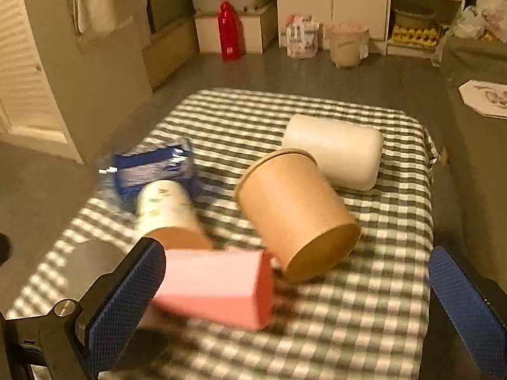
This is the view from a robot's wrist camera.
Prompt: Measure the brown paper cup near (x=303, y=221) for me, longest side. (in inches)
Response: 4.4 inches end to end.

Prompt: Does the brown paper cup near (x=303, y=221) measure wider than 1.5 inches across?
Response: yes

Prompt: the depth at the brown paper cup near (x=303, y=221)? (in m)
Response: Depth: 0.231 meters.

